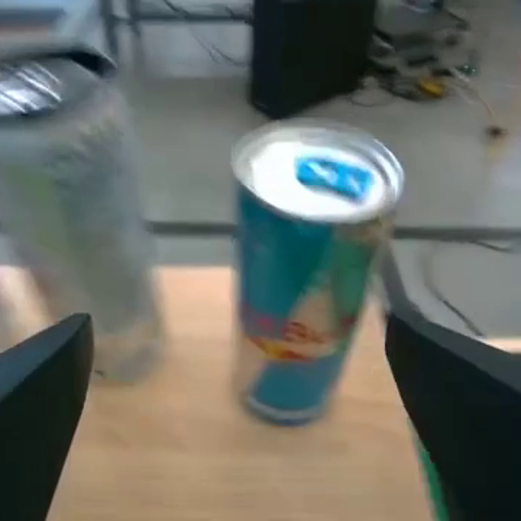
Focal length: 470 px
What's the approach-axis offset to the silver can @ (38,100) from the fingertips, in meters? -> Approximately 0.059 meters.
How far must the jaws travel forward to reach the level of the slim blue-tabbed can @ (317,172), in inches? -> Approximately 2.2 inches.
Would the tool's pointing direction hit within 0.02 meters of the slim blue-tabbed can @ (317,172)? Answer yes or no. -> No.
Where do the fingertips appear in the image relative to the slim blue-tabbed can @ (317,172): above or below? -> Below.
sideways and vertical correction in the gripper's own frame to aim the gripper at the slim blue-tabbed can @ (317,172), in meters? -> 0.025 meters to the right, 0.029 meters up.
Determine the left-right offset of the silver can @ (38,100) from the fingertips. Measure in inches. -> 2.5 inches to the left.
